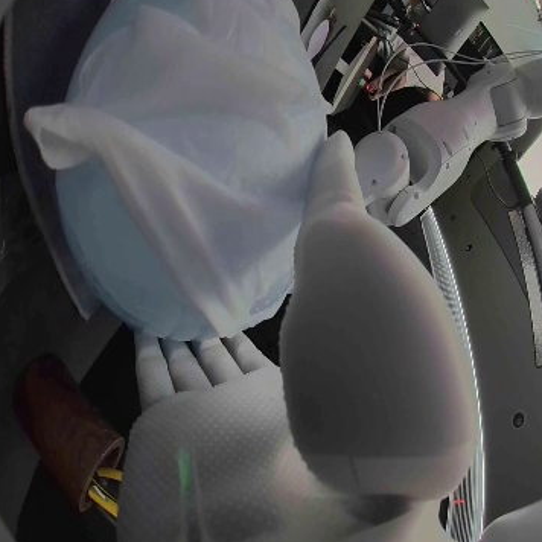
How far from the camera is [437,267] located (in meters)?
1.709

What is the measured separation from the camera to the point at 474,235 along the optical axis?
1371mm

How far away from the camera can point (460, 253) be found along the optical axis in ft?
4.830

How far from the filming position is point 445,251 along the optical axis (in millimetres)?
1687

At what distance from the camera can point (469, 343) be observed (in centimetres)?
104.6
